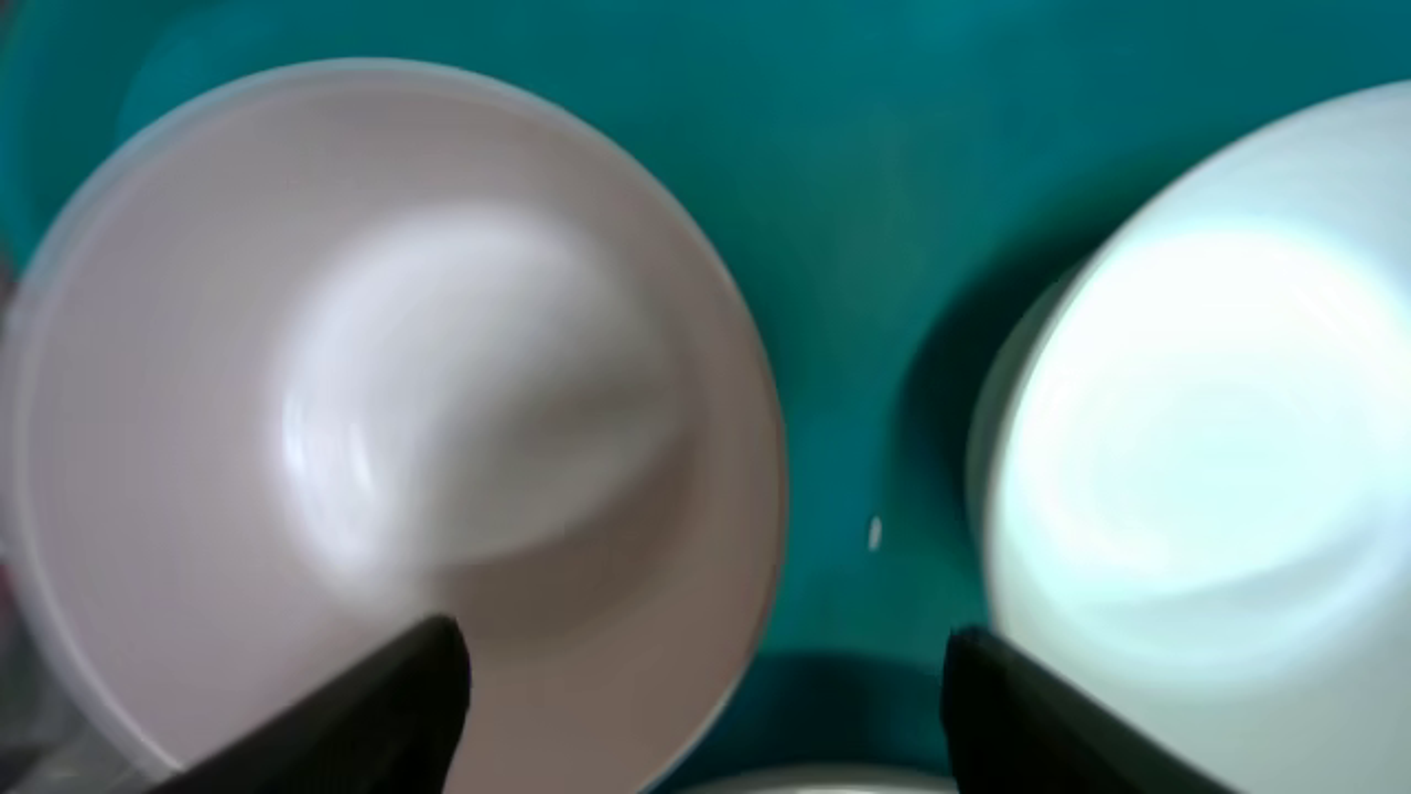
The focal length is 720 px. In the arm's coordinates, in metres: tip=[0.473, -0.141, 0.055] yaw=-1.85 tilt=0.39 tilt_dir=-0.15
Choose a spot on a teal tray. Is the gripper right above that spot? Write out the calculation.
Teal tray: pixel (909, 146)
Where the gripper would land: (714, 555)
Gap right in the picture ≈ 0.038 m
Gap up in the picture ≈ 0.079 m
Picture right, in the arm's axes = (cos(yaw), sin(yaw)) = (cos(-1.85), sin(-1.85)) = (-0.276, -0.961)
Picture up, in the arm's axes = (-sin(yaw), cos(yaw)) = (0.961, -0.276)
Move = gap right × picture right + gap up × picture up = 0.038 × (-0.276, -0.961) + 0.079 × (0.961, -0.276) = (0.065, -0.058) m
Target = tip + move = (0.473, -0.141) + (0.065, -0.058) = (0.538, -0.199) m
Length of the move = √(0.065² + (-0.058)²) = 0.087 m
Lined up (within 0.02 m)? 0.087 ≥ 0.02, so no
